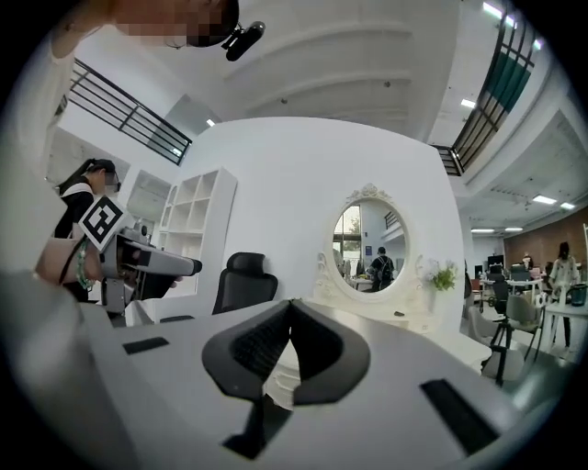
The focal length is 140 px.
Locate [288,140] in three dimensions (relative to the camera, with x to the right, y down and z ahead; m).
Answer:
(-0.072, -0.963, 1.313)

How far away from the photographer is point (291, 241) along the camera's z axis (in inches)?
40.03

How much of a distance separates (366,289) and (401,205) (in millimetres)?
579

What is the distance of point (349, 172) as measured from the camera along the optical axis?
3.190 feet

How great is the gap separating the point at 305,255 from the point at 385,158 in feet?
3.212

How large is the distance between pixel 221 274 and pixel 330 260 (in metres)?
0.865

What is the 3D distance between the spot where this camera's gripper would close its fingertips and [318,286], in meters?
0.759

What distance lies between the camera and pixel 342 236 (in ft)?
2.845

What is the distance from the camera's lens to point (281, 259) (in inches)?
39.94

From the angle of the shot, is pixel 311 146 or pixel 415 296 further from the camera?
pixel 311 146

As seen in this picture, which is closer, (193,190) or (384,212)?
(384,212)

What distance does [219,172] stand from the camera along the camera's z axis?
1.176m

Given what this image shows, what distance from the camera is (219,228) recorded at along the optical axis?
1.192 metres

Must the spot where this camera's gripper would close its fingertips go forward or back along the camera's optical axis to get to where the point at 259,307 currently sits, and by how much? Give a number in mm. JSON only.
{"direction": "back", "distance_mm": 19}

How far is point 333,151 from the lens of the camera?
1.076 metres

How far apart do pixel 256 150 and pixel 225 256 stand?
1243 mm

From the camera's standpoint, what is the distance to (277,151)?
1326 mm

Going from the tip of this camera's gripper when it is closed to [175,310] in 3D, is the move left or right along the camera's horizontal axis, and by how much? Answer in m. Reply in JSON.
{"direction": "left", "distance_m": 0.841}

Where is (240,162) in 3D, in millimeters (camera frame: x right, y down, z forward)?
(-669, -836, 1514)

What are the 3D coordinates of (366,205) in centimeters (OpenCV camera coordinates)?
(47.6, -18.2, 87.4)

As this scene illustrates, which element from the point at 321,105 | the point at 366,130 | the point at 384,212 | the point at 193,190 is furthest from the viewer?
the point at 321,105

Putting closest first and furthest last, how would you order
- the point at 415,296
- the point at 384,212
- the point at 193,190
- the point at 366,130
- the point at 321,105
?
the point at 415,296 → the point at 384,212 → the point at 366,130 → the point at 193,190 → the point at 321,105

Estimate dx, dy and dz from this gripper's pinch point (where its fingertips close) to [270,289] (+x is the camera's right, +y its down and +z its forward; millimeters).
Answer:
(-162, 335, 782)

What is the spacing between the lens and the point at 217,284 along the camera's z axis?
3.690 feet

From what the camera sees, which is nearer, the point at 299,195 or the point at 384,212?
the point at 384,212

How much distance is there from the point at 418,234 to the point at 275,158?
1.378 m

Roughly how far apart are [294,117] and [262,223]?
139.2cm
